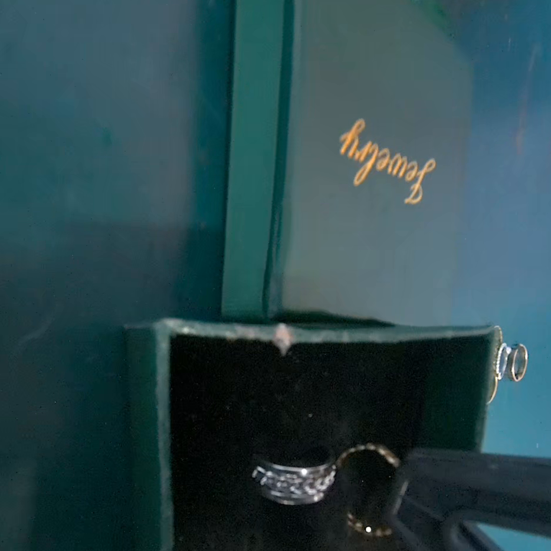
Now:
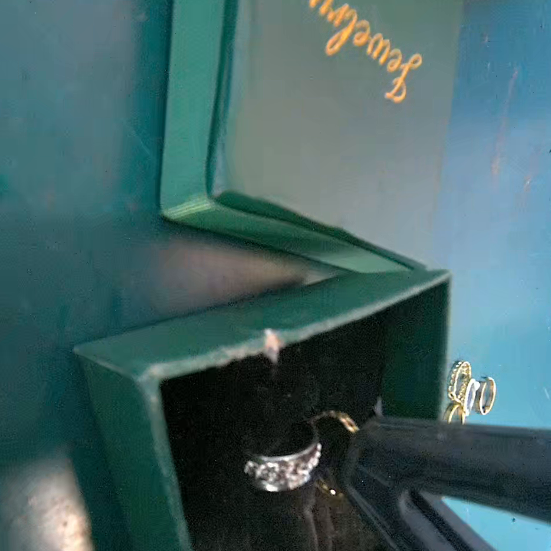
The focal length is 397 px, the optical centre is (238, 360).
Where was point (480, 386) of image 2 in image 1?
[512, 352]
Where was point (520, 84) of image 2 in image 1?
[540, 60]
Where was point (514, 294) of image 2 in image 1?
[542, 268]
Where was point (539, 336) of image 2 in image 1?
out of view
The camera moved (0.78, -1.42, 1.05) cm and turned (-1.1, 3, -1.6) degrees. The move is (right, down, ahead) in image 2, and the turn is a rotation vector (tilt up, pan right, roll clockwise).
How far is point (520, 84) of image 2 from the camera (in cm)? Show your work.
In image 1: (540, 60)
Lens distortion: small, but non-square pixels can throw off triangulation
Estimated depth ~ 19.3 cm
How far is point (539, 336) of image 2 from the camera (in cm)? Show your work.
In image 1: out of view, so can't triangulate
Estimated depth ~ 27.1 cm
